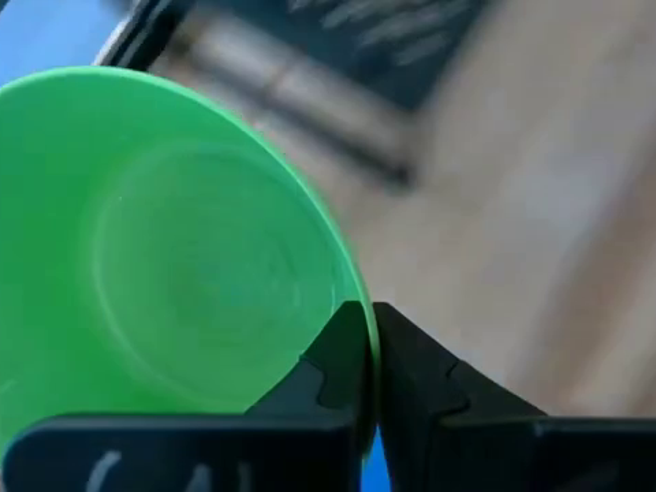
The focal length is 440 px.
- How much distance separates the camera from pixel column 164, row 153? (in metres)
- 0.126 m.
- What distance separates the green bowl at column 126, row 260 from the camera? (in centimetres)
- 14.0 cm.
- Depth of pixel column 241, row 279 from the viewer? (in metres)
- 0.136 m.
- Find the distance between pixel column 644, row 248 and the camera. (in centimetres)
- 26.9 cm.
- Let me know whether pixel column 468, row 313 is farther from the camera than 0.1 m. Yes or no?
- Yes.
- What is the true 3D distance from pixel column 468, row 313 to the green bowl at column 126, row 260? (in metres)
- 0.213 m.
